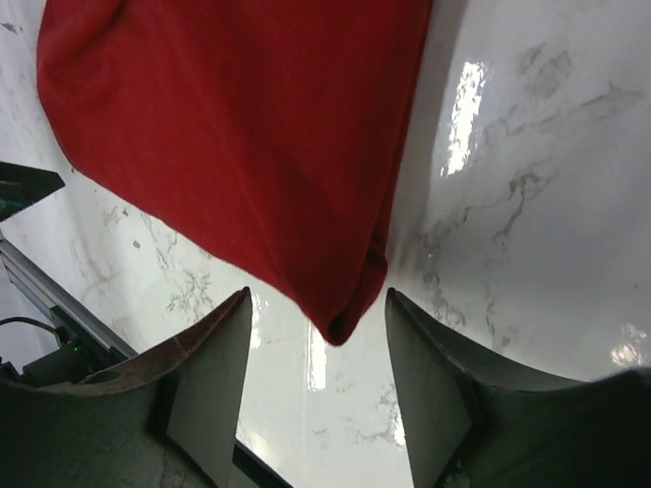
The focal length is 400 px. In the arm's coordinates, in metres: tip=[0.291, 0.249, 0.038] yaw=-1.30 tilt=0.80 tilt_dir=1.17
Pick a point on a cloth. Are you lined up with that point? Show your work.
Cloth: pixel (247, 121)
Going straight down, the gripper lands at: (318, 300)
Offset right in the image ≈ -0.026 m
Offset up in the image ≈ 0.063 m
Image right, in the arm's axes = (cos(yaw), sin(yaw)) = (cos(-1.30), sin(-1.30)) = (0.267, -0.964)
Image up, in the arm's axes = (-sin(yaw), cos(yaw)) = (0.964, 0.267)
Move = offset right × image right + offset up × image up = -0.026 × (0.267, -0.964) + 0.063 × (0.964, 0.267) = (0.054, 0.042) m
New position = tip + move = (0.291, 0.249) + (0.054, 0.042) = (0.345, 0.291) m
Length of the move = √(0.054² + 0.042²) = 0.068 m
Lined up (within 0.02 m)? 0.068 ≥ 0.02, so no
